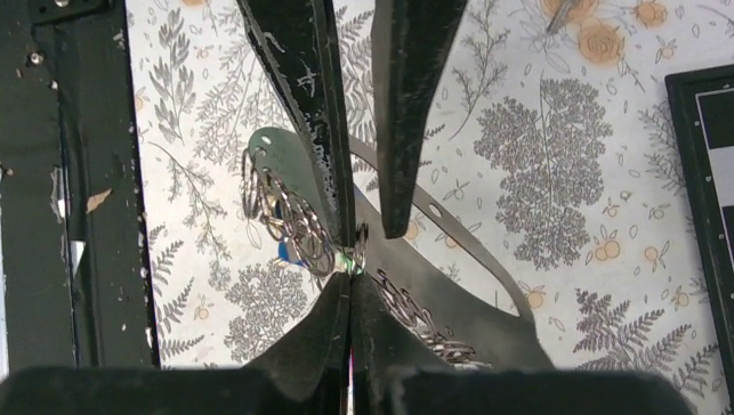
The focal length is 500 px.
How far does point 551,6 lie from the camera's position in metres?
0.35

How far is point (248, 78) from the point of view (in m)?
0.38

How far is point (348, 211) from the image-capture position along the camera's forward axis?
0.13 metres

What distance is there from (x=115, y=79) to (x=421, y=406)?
1.413 ft

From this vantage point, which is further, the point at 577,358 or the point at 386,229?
the point at 577,358

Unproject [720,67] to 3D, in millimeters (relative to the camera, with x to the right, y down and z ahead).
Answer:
(219, -86, 311)

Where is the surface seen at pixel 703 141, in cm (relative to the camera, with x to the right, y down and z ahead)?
(20.7, -4.0, 30.8)

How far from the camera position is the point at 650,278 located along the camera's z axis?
1.047 feet

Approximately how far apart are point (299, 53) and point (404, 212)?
0.168 feet

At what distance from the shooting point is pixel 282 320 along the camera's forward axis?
347 mm

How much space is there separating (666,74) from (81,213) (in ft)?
1.43

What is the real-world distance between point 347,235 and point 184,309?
0.27 meters

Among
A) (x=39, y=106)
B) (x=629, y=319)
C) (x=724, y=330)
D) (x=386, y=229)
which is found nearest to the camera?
(x=386, y=229)

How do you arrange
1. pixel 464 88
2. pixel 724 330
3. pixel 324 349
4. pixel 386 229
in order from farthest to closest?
pixel 464 88
pixel 724 330
pixel 386 229
pixel 324 349

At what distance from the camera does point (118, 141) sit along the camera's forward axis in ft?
1.26

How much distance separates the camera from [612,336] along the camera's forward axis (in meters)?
0.32

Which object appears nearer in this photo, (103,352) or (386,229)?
(386,229)

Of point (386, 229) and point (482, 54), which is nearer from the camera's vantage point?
point (386, 229)

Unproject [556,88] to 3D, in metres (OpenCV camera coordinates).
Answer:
(0.130, -0.082, 0.345)

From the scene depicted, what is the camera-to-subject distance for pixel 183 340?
0.35 meters

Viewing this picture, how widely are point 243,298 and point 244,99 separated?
0.489 feet

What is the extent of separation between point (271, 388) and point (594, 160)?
13.51 inches

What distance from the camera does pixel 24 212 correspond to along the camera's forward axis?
1.255 feet
